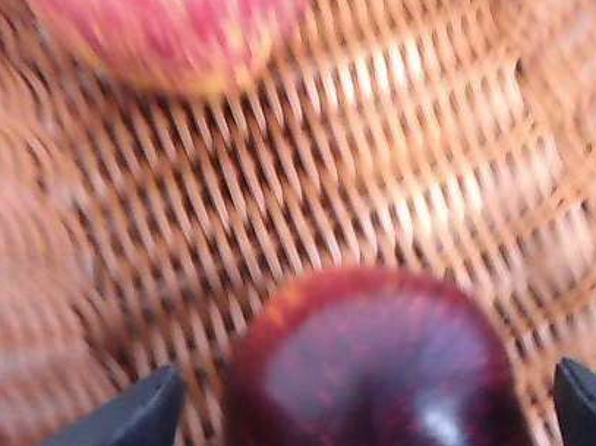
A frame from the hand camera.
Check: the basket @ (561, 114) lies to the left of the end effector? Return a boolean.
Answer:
false
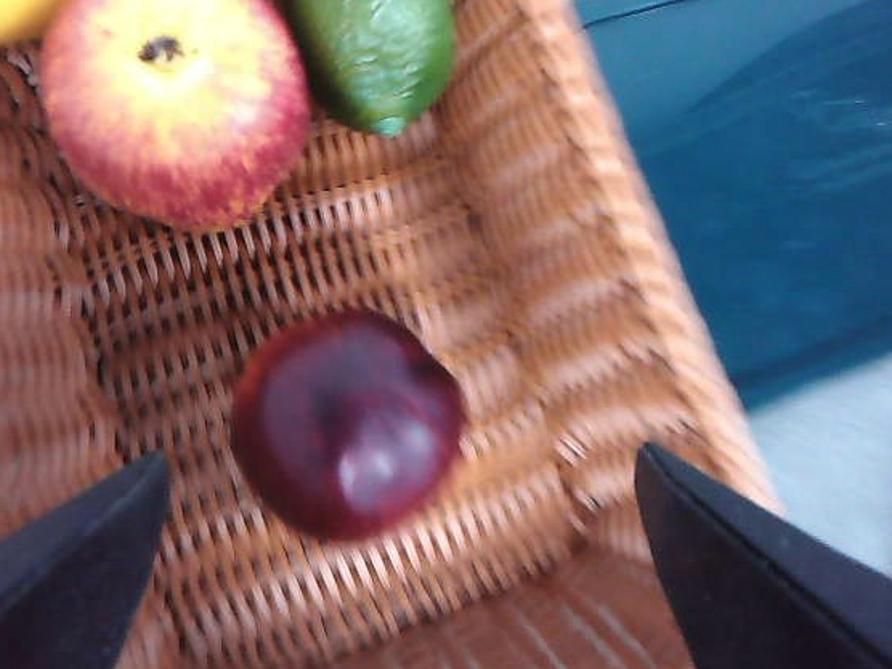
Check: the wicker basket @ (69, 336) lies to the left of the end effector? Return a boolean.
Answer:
true
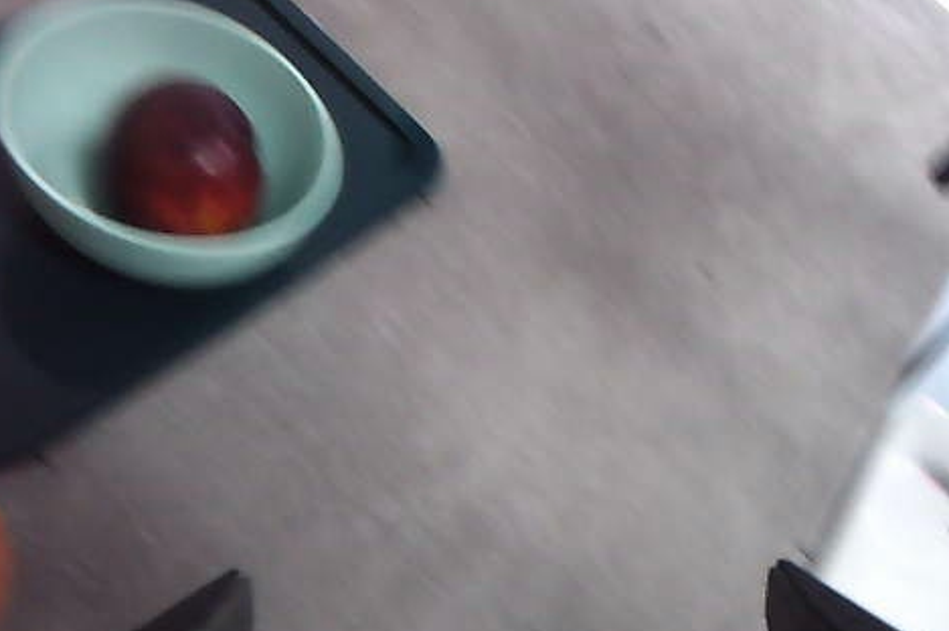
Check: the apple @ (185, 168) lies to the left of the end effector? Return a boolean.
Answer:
true
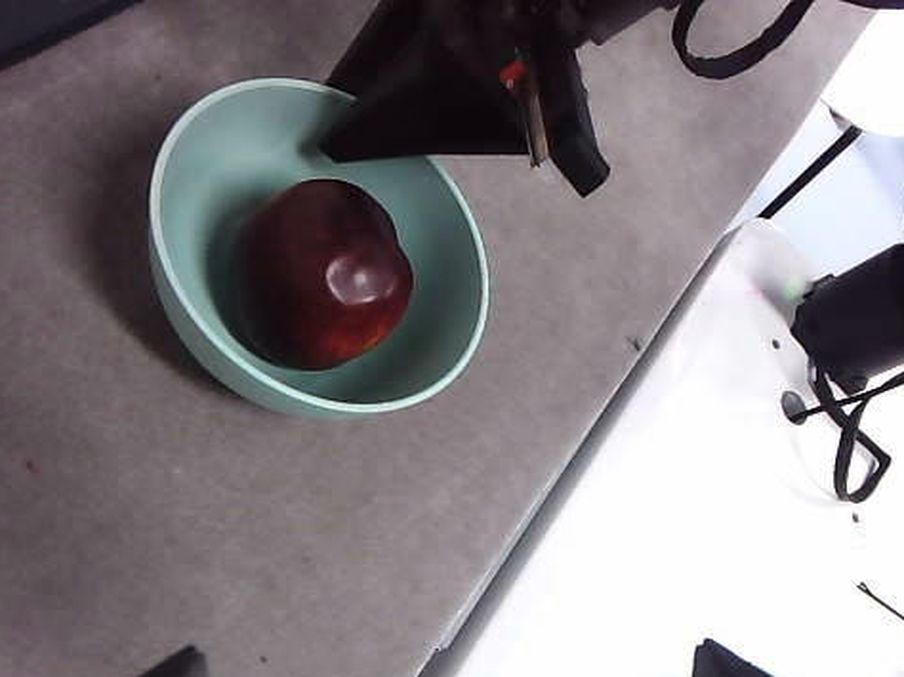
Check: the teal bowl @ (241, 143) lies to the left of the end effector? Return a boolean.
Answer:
true
